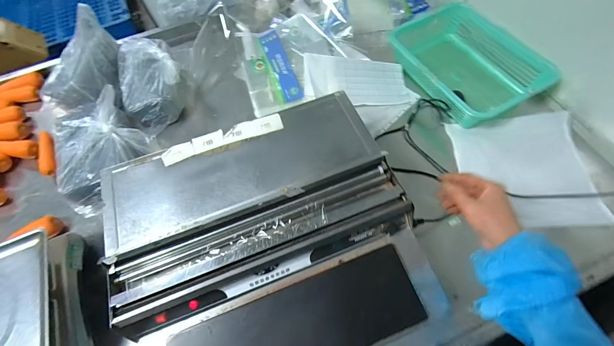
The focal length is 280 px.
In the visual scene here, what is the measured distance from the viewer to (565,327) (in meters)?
0.303

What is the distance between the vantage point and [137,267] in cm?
45.6

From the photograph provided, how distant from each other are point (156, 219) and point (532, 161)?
2.786 ft

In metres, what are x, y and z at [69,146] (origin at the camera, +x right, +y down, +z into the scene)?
(-0.545, -0.060, 0.654)

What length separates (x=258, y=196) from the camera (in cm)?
49.1

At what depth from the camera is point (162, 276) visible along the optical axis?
0.444m

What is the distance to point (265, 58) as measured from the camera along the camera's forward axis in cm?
85.2

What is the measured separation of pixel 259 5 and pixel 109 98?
1.805 ft

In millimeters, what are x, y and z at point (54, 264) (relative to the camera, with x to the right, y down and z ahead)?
(-484, 176, 547)

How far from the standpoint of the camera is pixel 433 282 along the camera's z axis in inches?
19.29

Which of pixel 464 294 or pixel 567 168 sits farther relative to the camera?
pixel 567 168

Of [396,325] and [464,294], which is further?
[464,294]

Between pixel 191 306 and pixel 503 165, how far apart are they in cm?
75.2

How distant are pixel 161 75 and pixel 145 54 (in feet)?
0.254

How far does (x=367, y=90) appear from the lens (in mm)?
804

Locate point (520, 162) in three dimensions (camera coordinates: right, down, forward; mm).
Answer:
(526, -26, 702)

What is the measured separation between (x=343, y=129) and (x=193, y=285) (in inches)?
14.51

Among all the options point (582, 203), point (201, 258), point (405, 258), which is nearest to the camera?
point (201, 258)

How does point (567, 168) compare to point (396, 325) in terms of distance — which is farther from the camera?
point (567, 168)

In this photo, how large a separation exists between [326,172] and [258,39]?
585mm

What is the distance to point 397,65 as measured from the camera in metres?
0.848

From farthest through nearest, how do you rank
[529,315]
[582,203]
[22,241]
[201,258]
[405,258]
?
[582,203], [22,241], [405,258], [201,258], [529,315]

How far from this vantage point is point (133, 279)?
44.5cm
